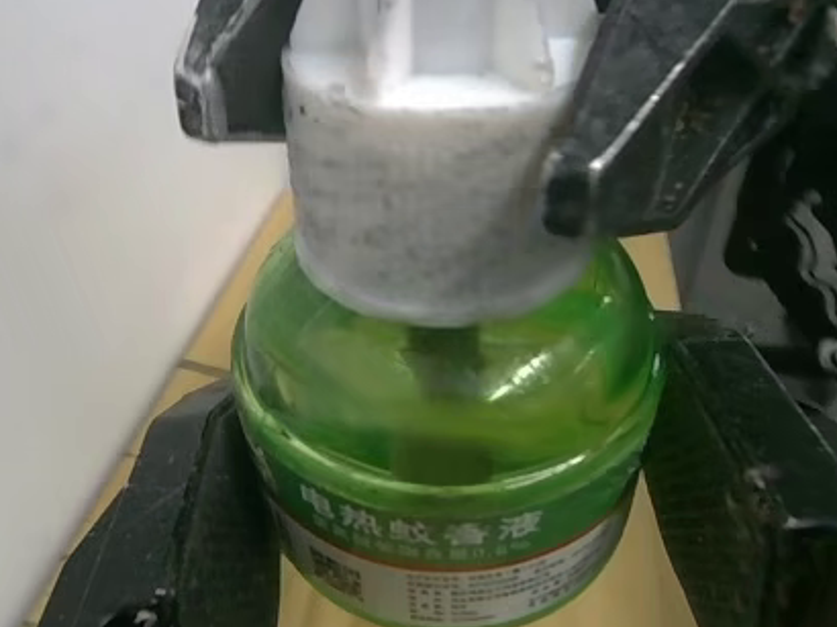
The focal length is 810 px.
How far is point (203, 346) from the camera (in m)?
0.417
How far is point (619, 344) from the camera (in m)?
0.071
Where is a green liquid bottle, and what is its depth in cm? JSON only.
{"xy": [444, 423], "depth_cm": 6.6}
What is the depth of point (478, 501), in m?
0.066
